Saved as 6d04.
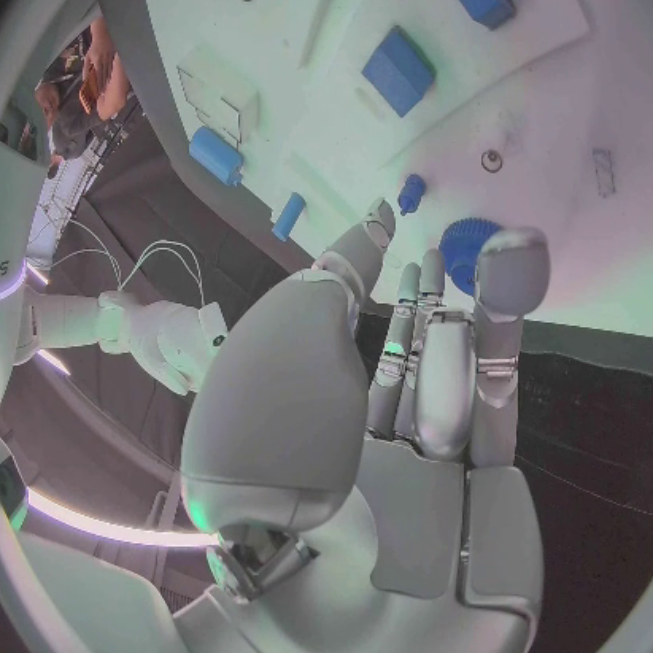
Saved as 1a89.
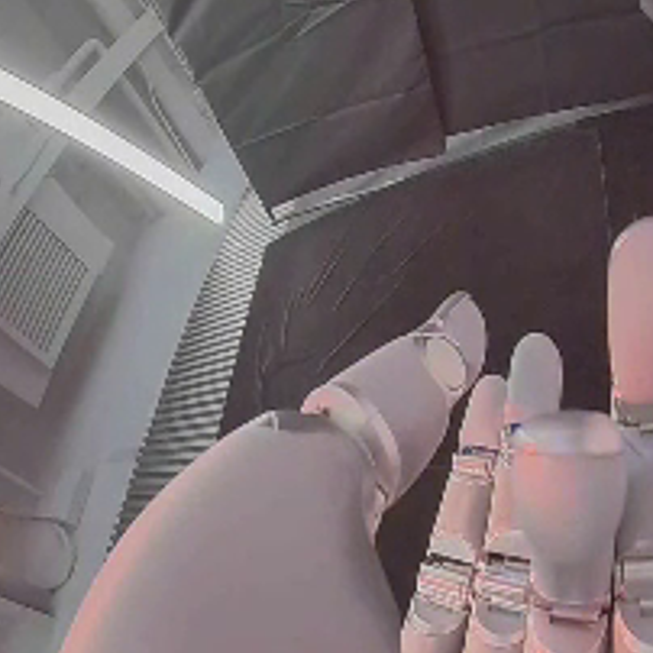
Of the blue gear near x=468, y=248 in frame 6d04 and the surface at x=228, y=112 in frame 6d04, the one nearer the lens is the blue gear near x=468, y=248 in frame 6d04.
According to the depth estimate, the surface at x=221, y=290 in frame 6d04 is 118 centimetres from the camera.
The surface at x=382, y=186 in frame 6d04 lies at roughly 13 centimetres from the camera.
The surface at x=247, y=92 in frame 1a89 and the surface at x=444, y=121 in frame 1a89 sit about 61 centimetres from each other.
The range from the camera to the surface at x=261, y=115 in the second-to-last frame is 14 centimetres.
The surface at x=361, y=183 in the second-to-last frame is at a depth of 14 centimetres.
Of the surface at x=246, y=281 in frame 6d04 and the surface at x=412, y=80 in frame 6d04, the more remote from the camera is the surface at x=246, y=281 in frame 6d04.
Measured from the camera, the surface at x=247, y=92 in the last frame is 137 centimetres away.
